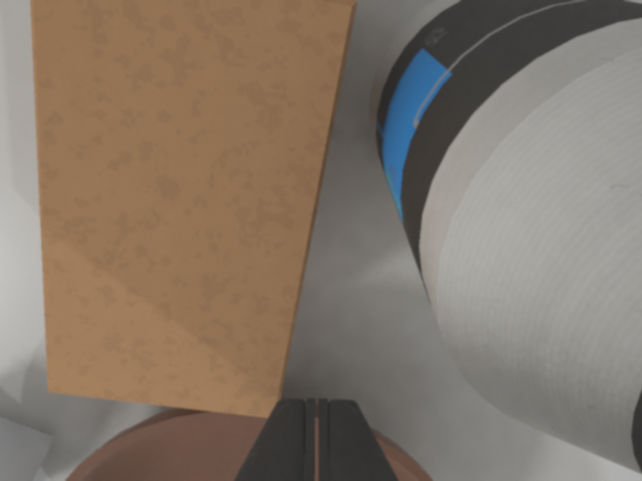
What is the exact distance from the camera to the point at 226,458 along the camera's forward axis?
18.4 cm

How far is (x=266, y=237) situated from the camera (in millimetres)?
107

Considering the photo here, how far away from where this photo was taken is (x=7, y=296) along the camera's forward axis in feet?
0.521

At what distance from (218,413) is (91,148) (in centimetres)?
7.3

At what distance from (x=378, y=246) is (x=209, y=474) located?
96mm

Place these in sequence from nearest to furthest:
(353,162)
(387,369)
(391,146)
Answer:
(391,146) → (353,162) → (387,369)

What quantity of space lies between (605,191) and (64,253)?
91 mm

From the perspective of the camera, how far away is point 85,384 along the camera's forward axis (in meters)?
0.121

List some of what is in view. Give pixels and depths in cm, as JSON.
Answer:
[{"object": "box", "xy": [181, 190], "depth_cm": 10.2}]

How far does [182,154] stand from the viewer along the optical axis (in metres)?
0.099

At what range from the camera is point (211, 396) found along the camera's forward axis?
0.124 meters

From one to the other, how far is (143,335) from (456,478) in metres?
0.131

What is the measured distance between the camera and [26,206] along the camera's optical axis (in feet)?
0.482

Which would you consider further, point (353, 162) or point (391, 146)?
point (353, 162)

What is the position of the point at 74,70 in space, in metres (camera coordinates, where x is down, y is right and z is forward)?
(-0.027, -0.039, 0.092)

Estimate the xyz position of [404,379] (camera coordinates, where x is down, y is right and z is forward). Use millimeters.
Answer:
(42, 26, 176)

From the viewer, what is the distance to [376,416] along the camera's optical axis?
183 millimetres

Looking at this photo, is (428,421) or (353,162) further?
(428,421)
